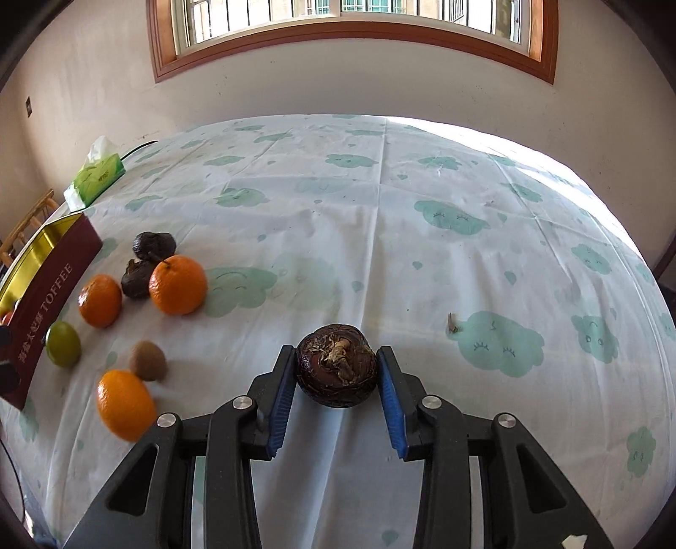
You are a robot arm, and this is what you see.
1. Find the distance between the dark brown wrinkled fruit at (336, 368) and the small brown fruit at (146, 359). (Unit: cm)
They're about 10.4 cm apart.
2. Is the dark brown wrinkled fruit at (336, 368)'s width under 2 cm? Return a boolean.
False
